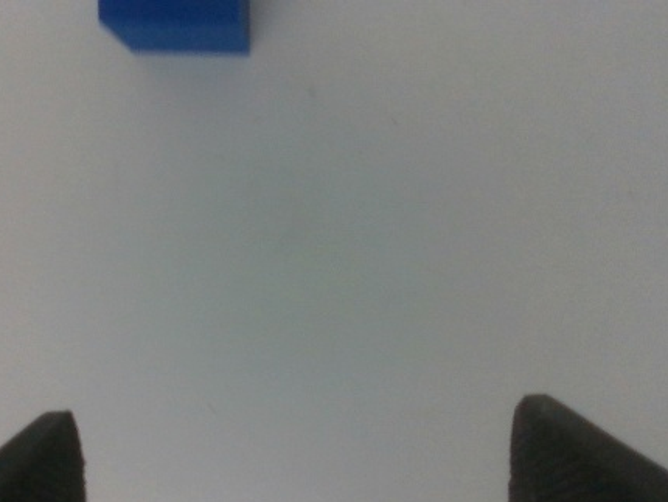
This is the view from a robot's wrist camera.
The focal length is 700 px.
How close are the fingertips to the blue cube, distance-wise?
6.9 inches
